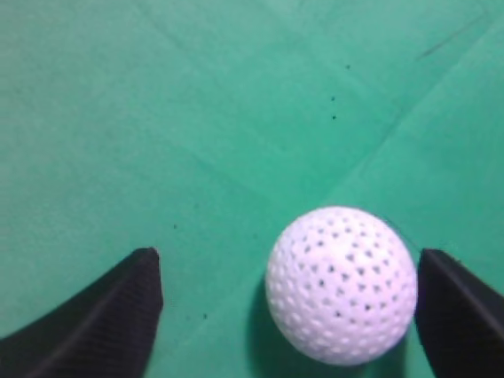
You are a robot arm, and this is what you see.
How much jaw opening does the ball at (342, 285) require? About 3.7 cm.
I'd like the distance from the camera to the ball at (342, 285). About 10.1 cm.
